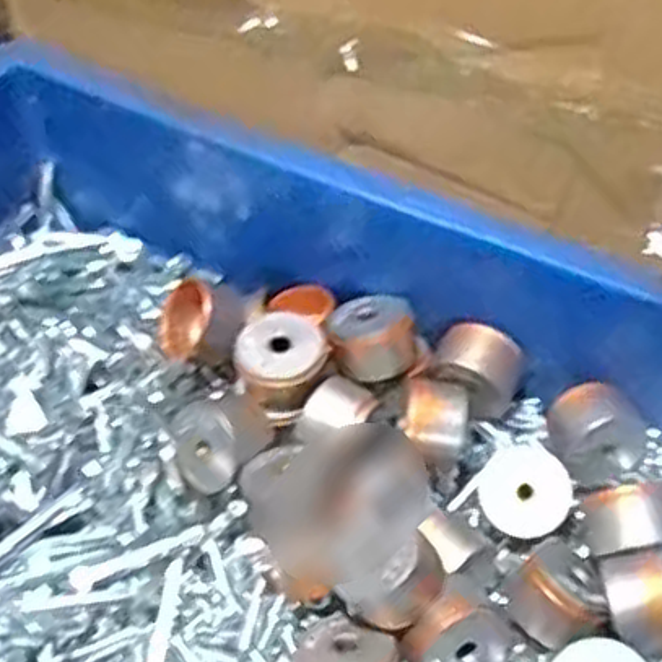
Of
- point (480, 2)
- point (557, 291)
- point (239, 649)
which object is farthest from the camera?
point (557, 291)

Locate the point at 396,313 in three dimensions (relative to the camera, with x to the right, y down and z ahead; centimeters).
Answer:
(2.7, -0.7, 41.7)

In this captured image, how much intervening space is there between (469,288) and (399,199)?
5.1 centimetres

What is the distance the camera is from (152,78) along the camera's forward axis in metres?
0.42

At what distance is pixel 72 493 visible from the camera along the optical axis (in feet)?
1.25

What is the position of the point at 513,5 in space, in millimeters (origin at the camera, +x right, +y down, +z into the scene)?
(61, -108, 336)

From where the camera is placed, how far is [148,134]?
0.44m

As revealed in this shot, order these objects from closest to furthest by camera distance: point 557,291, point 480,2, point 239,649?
point 480,2, point 239,649, point 557,291

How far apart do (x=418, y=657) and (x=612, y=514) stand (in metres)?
0.09

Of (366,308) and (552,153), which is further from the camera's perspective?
(366,308)

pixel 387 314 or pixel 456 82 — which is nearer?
pixel 456 82

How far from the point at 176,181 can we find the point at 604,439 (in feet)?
0.70

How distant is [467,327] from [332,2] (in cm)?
14.0

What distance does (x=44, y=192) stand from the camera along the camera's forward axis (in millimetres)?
473

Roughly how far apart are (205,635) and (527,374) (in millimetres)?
169

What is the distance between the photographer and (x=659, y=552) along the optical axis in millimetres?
366

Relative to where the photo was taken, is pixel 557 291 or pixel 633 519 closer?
pixel 633 519

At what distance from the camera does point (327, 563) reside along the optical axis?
0.37 m

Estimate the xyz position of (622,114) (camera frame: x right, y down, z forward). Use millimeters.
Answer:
(99, -74, 344)

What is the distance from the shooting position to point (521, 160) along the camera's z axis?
14.62 inches

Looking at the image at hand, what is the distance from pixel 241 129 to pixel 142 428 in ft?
0.42

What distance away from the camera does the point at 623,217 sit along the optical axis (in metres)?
0.36

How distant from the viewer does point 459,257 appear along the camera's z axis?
420 mm
